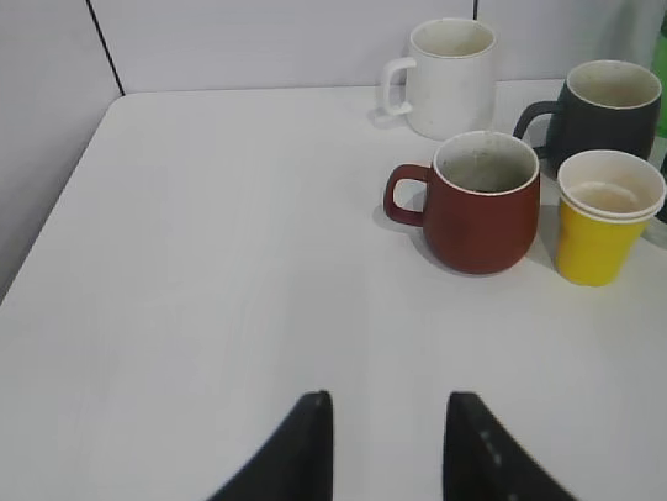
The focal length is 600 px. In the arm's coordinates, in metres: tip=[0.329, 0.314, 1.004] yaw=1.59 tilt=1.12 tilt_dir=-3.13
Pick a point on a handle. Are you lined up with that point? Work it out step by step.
Handle: pixel (407, 172)
Going straight down, the gripper lands: below the image
Gap right in the image ≈ 0.022 m
Gap up in the image ≈ 0.323 m
Image right, in the arm's axes = (cos(yaw), sin(yaw)) = (cos(1.59), sin(1.59)) = (-0.019, 1.000)
Image up, in the arm's axes = (-sin(yaw), cos(yaw)) = (-1.000, -0.019)
Move = gap right · image right + gap up · image up = 0.022 · (-0.019, 1.000) + 0.323 · (-1.000, -0.019) = (-0.323, 0.016) m
Goal = tip + move = (0.329, 0.314) + (-0.323, 0.016) = (0.006, 0.330) m
Length of the move = √((-0.323)² + 0.016²) = 0.323 m
Lined up (within 0.02 m)? 0.323 ≥ 0.02, so no
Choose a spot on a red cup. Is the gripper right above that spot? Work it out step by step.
Red cup: pixel (478, 216)
Going straight down, the gripper lands: below the image
Gap right in the image ≈ 0.071 m
Gap up in the image ≈ 0.267 m
Image right, in the arm's axes = (cos(yaw), sin(yaw)) = (cos(1.59), sin(1.59)) = (-0.019, 1.000)
Image up, in the arm's axes = (-sin(yaw), cos(yaw)) = (-1.000, -0.019)
Move = gap right · image right + gap up · image up = 0.071 · (-0.019, 1.000) + 0.267 · (-1.000, -0.019) = (-0.268, 0.066) m
Goal = tip + move = (0.329, 0.314) + (-0.268, 0.066) = (0.061, 0.380) m
Length of the move = √((-0.268)² + 0.066²) = 0.276 m
Lined up (within 0.02 m)? 0.276 ≥ 0.02, so no
